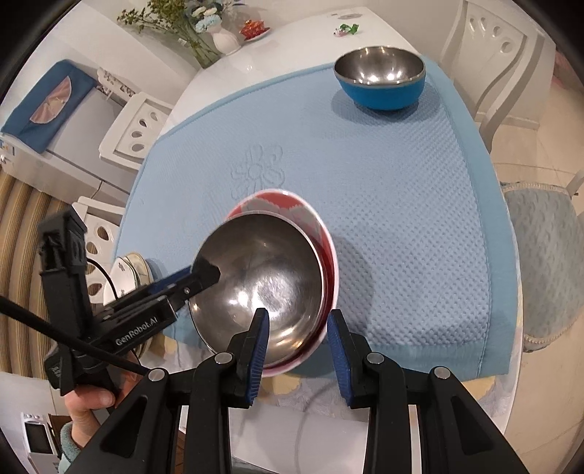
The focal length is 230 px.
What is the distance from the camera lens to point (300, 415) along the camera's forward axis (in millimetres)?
186

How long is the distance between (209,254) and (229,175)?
17.6cm

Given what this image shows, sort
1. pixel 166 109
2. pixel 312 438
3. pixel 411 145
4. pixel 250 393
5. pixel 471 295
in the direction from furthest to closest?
1. pixel 166 109
2. pixel 411 145
3. pixel 312 438
4. pixel 471 295
5. pixel 250 393

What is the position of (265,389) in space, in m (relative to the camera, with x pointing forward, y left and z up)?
(0.206, 0.029, -0.137)

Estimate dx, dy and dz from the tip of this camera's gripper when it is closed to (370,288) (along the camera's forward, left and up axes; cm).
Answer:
(5.9, -6.6, 1.1)

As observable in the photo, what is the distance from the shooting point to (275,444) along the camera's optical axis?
0.187 m

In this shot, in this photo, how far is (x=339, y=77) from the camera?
0.194 m

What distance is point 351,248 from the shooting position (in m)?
0.205

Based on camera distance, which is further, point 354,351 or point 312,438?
point 312,438

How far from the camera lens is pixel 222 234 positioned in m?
0.168

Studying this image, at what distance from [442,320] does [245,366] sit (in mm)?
164

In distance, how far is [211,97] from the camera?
0.455 meters

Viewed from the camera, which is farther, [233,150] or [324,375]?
[233,150]

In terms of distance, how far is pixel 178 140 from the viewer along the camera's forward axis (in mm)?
429

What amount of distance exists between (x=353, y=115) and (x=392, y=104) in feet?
0.198

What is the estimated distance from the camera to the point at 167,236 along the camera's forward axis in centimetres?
33.8

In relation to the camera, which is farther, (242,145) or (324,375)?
(242,145)

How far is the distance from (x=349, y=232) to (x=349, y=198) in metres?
0.037

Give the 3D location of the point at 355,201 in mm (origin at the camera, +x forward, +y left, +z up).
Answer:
(214, -62, 58)

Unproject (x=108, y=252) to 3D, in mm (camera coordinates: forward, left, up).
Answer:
(499, 552, 18)

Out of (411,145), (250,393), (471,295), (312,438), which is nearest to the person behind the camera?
(250,393)

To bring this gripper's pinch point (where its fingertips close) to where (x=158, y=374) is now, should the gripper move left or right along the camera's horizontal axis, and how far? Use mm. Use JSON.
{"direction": "left", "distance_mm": 50}

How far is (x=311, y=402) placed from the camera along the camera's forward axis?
18.5 cm

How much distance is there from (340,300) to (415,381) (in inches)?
5.23

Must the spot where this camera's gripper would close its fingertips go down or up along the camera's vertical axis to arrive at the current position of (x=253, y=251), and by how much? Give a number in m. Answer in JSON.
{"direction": "up", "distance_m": 0.042}

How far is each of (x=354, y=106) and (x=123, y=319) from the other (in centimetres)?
33.9

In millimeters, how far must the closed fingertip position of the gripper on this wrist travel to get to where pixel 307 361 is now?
90
